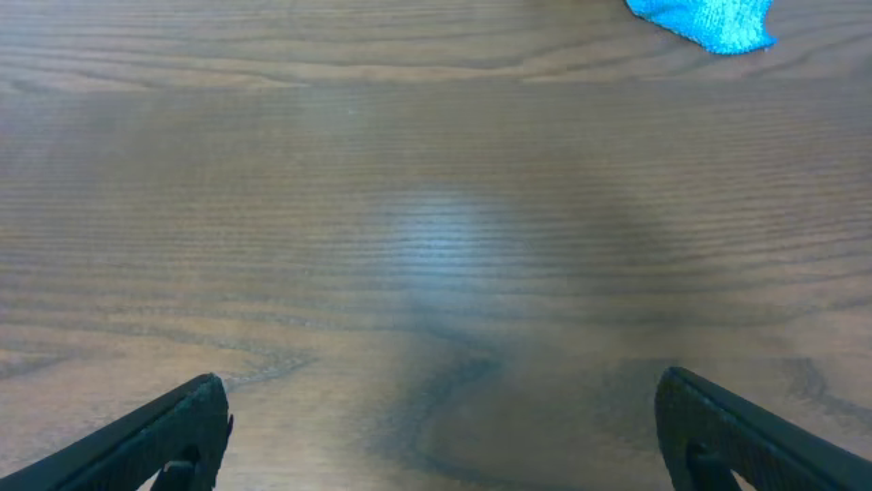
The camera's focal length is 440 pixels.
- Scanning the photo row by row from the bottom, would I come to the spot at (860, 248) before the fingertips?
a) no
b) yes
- a)
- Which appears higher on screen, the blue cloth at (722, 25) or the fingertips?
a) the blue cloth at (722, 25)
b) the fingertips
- a)
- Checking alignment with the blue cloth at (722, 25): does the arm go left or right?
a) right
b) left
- a)
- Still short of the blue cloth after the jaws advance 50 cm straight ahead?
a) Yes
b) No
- b)
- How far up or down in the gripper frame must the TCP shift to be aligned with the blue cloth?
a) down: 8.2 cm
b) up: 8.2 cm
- b)
